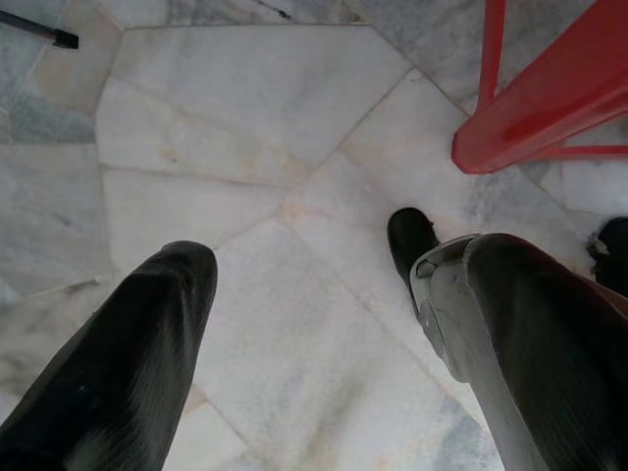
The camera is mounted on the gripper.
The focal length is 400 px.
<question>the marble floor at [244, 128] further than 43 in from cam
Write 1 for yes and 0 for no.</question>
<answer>0</answer>
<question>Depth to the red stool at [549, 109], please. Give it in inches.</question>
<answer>Approx. 13.8 in</answer>
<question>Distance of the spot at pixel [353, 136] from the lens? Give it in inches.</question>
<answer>Approx. 25.0 in</answer>
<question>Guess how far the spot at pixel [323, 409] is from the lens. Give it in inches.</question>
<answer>Approx. 26.2 in</answer>
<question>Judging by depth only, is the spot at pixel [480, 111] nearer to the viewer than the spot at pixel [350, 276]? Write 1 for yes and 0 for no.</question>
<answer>1</answer>
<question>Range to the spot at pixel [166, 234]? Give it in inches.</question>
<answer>Approx. 27.1 in</answer>
